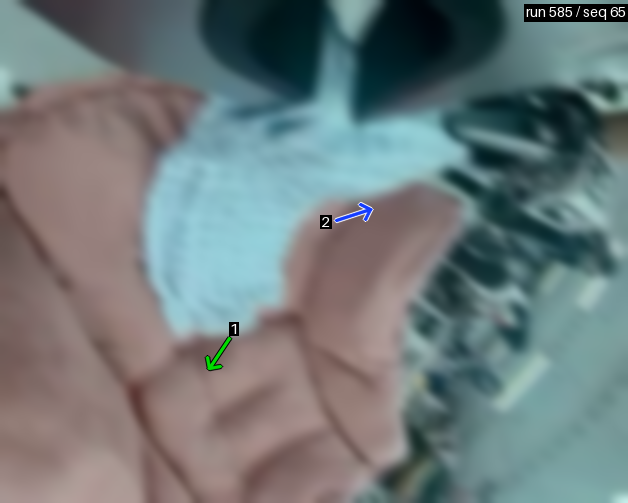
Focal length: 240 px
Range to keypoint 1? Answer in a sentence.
The depth is 40.7 cm.
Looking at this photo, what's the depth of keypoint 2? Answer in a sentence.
It's 35.7 cm away.
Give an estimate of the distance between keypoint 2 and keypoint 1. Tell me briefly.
About 39.4 cm apart.
